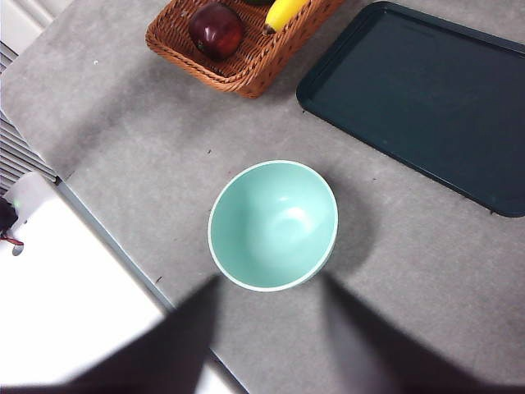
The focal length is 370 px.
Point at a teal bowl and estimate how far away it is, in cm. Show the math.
Position in the image: (273, 225)
Opposite edges: (208, 232), (337, 220)
Size in the image = sqrt((337 - 208)^2 + (232 - 220)^2) = 130 px
True size: about 12.4 cm
Distance from the camera = focal length * true size / size in the image = 370 * 12.4 / 130 = 35.3 cm
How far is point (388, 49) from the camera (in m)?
0.42
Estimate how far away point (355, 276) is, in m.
0.34
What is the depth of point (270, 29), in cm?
43.3
